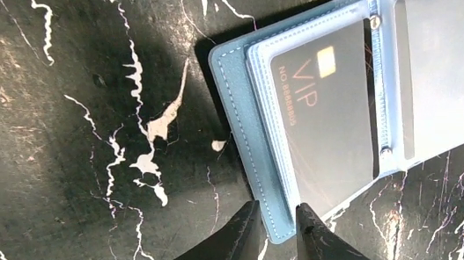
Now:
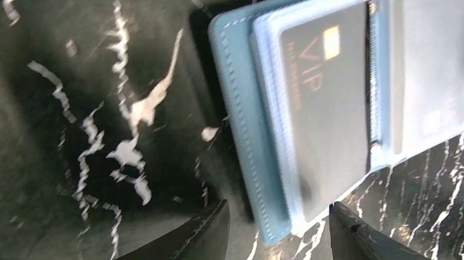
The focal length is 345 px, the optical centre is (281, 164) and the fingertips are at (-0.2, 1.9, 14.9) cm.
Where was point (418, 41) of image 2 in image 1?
[426, 51]
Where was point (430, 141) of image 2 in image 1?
[447, 145]
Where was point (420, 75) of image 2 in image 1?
[430, 82]
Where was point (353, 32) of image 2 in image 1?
[351, 49]
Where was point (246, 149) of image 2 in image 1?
[249, 160]
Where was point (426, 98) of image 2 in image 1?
[439, 104]
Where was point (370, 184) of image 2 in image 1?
[382, 187]
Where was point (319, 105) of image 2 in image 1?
[315, 119]
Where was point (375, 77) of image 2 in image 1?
[380, 87]
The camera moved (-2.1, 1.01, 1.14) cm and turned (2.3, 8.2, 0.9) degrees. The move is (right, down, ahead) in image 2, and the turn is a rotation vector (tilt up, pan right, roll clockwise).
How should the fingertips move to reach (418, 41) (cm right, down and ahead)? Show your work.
In image 1: (426, 51)
Lens distortion: small
With the camera's turn undone = (426, 51) rotated by (-2.3, -8.2, -0.9) degrees = (368, 69)
Parallax in x = 368 − 418 = -50 px
Pixels from centre = 368 − 281 = 87 px
Depth = (focal length × move right − pixels from centre × move ahead) / parallax = (345 × (-2.1) − 87 × 1.14) / (-50) = (-724.5 − 99.18) / (-50) = -823.68 / (-50) = 16.5 cm
Right of the camera = (x − centre x) × depth / focal length = (418 − 281) × 16.5 / 345 = 6.6 cm
Down from the camera = (y − centre y) × depth / focal length = (41 − 164) × 16.5 / 345 = -5.9 cm
From the fingertips = (right, down, depth) − fingertips = (6.6, -5.9, 16.5) − (-0.2, 1.9, 14.9) = (6.8, -7.8, 1.6) cm
Would the fingertips close on that exact spot? no
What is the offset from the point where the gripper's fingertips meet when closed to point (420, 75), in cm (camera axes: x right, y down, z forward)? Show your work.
In image 1: (430, 82)
Lens distortion: small
With the camera's turn undone = (430, 82) rotated by (-2.3, -8.2, -0.9) degrees = (372, 98)
Parallax in x = 372 − 420 = -48 px
Pixels from centre = 372 − 281 = 91 px
Depth = (focal length × move right − pixels from centre × move ahead) / parallax = (345 × (-2.1) − 91 × 1.14) / (-48) = (-724.5 − 103.74) / (-48) = -828.24 / (-48) = 17.3 cm
Right of the camera = (x − centre x) × depth / focal length = (420 − 281) × 17.3 / 345 = 7.0 cm
Down from the camera = (y − centre y) × depth / focal length = (75 − 164) × 17.3 / 345 = -4.5 cm
From the fingertips = (right, down, depth) − fingertips = (7.0, -4.5, 17.3) − (-0.2, 1.9, 14.9) = (7.2, -6.4, 2.4) cm
Would the fingertips close on that exact spot? no
